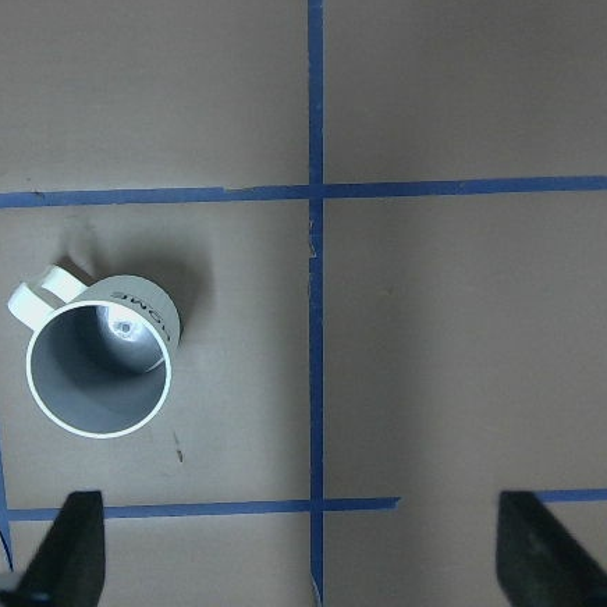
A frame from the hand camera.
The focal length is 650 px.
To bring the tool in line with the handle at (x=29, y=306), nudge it left.
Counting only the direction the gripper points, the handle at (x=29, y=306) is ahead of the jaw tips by 22 cm.
